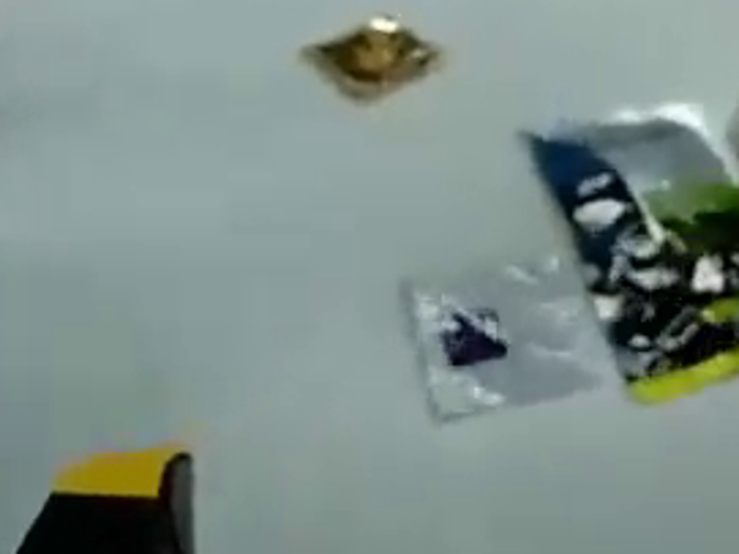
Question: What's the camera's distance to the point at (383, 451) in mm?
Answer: 200

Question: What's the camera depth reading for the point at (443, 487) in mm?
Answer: 191

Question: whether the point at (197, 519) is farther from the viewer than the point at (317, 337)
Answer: No

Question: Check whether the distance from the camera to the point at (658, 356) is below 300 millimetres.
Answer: Yes

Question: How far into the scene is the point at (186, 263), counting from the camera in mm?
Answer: 247

